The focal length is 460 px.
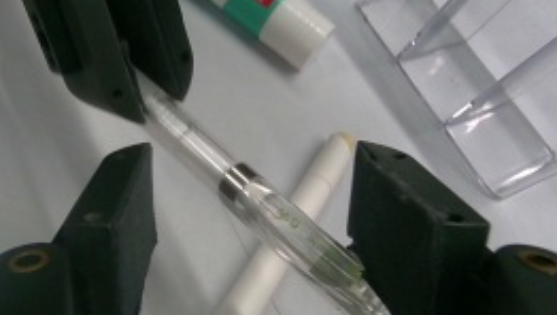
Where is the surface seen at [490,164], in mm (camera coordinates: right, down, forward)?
(100, 3, 238)

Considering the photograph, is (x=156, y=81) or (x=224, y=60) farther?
(x=224, y=60)

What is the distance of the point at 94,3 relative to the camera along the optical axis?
9.7 centimetres

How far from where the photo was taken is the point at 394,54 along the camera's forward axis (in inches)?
9.90

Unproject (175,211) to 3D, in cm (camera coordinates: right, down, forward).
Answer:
(-3.9, 2.0, 17.0)

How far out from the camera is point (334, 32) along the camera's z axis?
0.247 metres

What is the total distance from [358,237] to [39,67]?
145 mm

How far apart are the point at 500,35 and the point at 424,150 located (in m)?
0.059

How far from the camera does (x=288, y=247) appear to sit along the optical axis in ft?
0.366

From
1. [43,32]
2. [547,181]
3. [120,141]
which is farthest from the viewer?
[547,181]

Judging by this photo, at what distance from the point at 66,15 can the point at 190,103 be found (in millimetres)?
96

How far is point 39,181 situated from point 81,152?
1.9 centimetres

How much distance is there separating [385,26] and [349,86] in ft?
0.145

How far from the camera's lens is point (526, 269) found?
2.77 inches

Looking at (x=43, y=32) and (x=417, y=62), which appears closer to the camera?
(x=43, y=32)

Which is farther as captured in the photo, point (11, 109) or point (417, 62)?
point (417, 62)

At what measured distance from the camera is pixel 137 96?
4.44 inches

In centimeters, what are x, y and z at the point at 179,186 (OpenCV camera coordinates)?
(-3.8, 1.1, 17.5)

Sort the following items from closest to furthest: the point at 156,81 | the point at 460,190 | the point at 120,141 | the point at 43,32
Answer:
the point at 43,32, the point at 156,81, the point at 120,141, the point at 460,190

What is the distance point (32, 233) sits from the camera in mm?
147

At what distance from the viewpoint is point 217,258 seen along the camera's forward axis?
6.62 inches

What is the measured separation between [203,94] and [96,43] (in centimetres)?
9.9

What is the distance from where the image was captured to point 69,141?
16.6 cm
